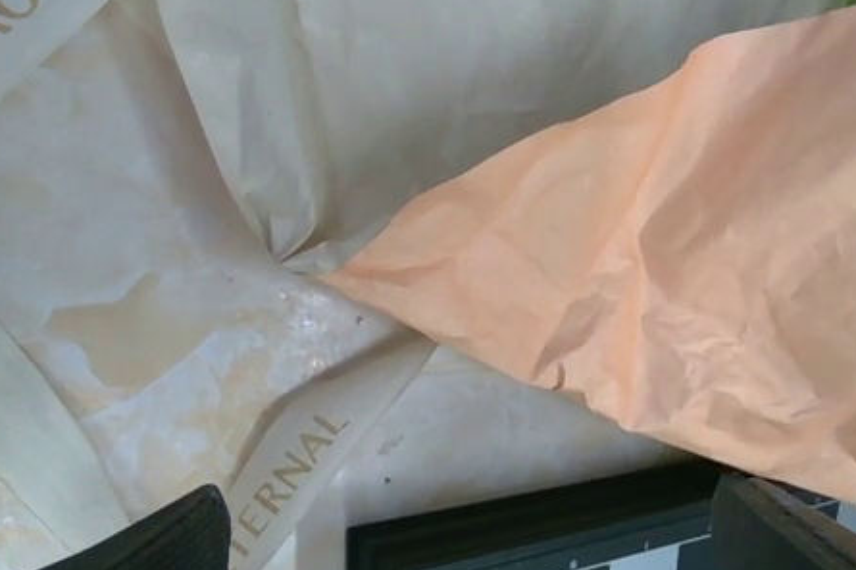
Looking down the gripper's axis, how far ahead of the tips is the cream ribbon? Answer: 113mm
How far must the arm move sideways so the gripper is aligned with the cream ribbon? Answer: 112mm left
